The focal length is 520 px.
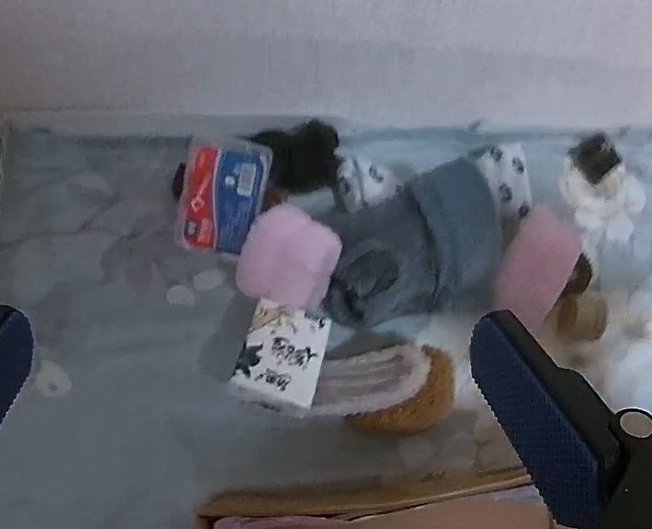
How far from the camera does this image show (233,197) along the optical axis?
343 mm

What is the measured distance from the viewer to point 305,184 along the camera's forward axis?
1.215 feet

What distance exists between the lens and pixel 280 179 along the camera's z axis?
1.204 feet

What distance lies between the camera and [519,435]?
0.294 feet

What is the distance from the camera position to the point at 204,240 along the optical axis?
0.35 meters

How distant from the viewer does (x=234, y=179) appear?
341 millimetres

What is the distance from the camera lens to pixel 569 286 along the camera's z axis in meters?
0.37
